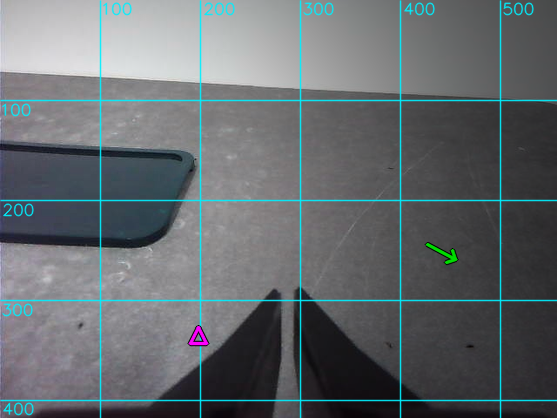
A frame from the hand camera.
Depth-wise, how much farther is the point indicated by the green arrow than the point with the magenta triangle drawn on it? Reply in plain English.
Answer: 7.6cm behind.
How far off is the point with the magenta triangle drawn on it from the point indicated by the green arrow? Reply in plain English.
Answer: Somewhere around 21.1cm.
